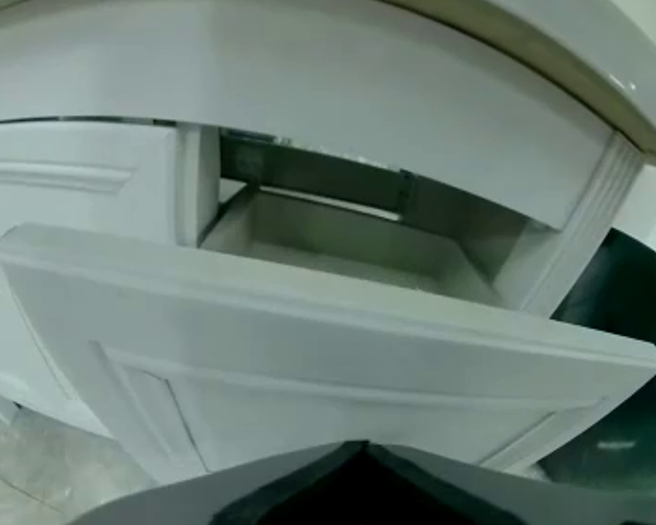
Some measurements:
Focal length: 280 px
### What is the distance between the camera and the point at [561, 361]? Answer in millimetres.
About 86 mm.

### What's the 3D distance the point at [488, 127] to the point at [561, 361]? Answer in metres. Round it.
It comes to 0.14 m.

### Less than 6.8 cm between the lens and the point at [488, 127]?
Nope

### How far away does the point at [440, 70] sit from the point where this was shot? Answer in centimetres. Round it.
It's about 14 cm away.

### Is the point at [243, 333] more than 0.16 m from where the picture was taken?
Nope

